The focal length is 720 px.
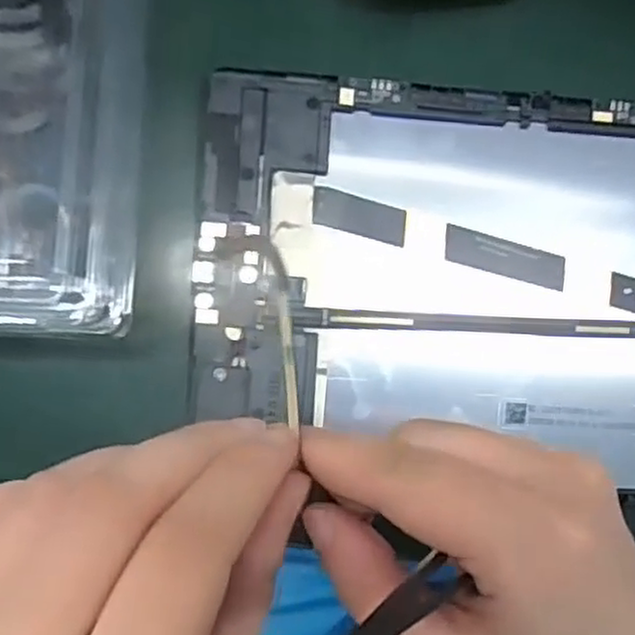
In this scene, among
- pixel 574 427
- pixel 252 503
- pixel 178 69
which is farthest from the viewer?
pixel 178 69

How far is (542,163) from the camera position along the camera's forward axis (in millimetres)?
271

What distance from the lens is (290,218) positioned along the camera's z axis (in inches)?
10.65

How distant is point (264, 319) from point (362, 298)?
1.44 inches

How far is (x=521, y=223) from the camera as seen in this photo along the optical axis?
0.27 m

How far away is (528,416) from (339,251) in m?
0.09

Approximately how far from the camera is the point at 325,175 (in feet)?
0.90

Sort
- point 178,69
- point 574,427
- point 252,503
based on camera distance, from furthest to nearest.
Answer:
point 178,69 → point 574,427 → point 252,503

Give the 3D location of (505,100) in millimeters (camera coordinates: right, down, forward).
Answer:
(71, -80, 273)

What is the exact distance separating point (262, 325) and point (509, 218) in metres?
0.10

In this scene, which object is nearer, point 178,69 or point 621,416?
point 621,416

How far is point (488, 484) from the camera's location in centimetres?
15.8

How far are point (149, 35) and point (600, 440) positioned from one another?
233mm

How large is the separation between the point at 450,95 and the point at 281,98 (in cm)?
6.2

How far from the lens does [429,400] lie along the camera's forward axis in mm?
264

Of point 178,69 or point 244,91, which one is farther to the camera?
point 178,69

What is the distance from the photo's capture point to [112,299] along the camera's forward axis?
0.29 metres

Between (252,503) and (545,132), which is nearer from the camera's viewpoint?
(252,503)

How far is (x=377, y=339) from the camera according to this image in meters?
0.27

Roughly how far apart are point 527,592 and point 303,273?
5.89 inches

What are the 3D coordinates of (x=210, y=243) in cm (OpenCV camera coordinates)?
(-3.7, -2.6, 26.9)

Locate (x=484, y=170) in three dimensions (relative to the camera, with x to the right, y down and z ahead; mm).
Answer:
(63, -55, 272)

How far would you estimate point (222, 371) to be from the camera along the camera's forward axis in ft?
0.87
